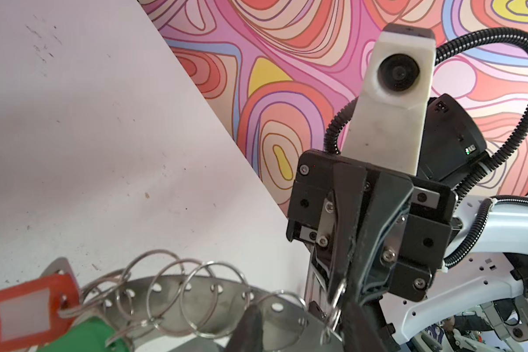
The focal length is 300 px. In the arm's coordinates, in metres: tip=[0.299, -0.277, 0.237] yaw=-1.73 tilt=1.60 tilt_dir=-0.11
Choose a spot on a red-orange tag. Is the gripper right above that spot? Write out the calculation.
Red-orange tag: pixel (24, 324)
Spot straight below the gripper: below the picture
Error right in the picture ≈ -0.048 m
Error up in the picture ≈ 0.010 m
Picture right, in the arm's axes = (cos(yaw), sin(yaw)) = (cos(-1.73), sin(-1.73)) = (-0.159, -0.987)
Picture up, in the arm's axes = (-sin(yaw), cos(yaw)) = (0.987, -0.159)
Move = error right * picture right + error up * picture up = -0.048 * (-0.159, -0.987) + 0.010 * (0.987, -0.159) = (0.018, 0.046) m
Target = tip + move = (0.299, -0.277) + (0.018, 0.046) = (0.317, -0.231) m
Length of the move = sqrt(0.018^2 + 0.046^2) = 0.049 m
Lined up (within 0.02 m)? 0.049 >= 0.02, so no
